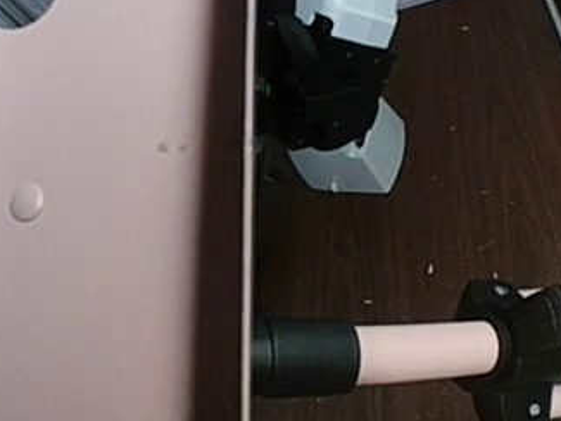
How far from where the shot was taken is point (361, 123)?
31.4cm

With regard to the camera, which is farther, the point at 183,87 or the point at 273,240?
the point at 273,240

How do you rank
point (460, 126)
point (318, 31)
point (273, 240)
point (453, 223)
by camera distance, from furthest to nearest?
point (273, 240)
point (460, 126)
point (453, 223)
point (318, 31)

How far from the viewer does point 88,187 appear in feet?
0.382

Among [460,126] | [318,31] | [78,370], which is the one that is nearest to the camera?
[78,370]

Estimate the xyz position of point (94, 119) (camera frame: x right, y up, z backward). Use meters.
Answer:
(-0.040, 0.019, -0.119)

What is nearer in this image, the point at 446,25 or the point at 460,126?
the point at 460,126

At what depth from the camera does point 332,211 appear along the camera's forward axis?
2.099ft

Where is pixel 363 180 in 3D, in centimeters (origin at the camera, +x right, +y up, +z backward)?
(8.7, 3.1, -60.8)

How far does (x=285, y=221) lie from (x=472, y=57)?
291mm

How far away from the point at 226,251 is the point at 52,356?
0.042 metres

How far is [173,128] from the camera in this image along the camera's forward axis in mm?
118

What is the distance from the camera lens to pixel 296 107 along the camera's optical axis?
292mm

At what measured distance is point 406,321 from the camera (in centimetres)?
54.0

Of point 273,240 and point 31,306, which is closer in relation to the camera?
point 31,306

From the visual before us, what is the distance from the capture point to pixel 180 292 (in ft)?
0.364

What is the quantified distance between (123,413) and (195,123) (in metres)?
0.060

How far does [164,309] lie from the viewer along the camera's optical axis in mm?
110

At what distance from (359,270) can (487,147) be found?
0.184 metres

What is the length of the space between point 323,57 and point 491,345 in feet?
0.564

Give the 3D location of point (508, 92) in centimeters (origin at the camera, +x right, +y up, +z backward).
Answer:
(25.2, 12.5, -59.7)

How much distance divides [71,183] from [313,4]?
204 millimetres

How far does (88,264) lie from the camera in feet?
0.372
